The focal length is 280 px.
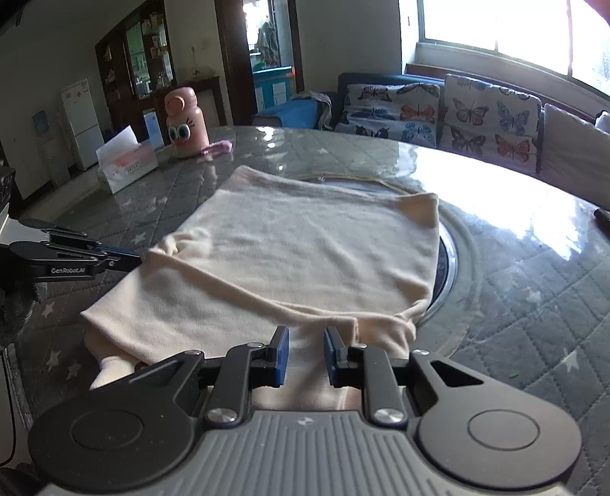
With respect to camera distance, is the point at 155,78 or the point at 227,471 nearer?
the point at 227,471

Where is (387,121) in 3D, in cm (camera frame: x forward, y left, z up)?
(143.3, -47.9, 83.1)

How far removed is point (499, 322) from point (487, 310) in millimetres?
16

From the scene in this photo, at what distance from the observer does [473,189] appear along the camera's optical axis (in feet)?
1.17

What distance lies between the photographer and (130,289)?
0.23 m

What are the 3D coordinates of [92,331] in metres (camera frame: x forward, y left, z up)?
(0.195, 0.188, -0.058)

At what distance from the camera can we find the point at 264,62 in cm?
313.8

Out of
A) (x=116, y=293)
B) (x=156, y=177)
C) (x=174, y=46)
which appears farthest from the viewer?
(x=174, y=46)

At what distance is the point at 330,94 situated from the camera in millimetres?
1659

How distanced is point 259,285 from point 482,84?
5.706 ft

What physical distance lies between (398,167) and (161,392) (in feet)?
1.48

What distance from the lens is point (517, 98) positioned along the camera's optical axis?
1.04 m

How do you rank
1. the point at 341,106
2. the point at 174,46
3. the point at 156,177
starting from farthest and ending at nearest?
the point at 174,46
the point at 341,106
the point at 156,177

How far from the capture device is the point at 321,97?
5.176ft

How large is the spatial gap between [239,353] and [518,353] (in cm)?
20.9

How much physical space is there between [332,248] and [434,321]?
4.83 inches

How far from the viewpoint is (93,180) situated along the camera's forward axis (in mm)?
2795

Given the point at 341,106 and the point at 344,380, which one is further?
the point at 341,106

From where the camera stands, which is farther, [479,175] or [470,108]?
[470,108]

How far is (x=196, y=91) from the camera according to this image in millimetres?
2180

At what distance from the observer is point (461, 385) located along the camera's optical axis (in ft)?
0.23

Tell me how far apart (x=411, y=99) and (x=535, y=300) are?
5.366ft

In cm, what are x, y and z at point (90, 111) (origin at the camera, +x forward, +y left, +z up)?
(278.9, 312.8, 227.0)
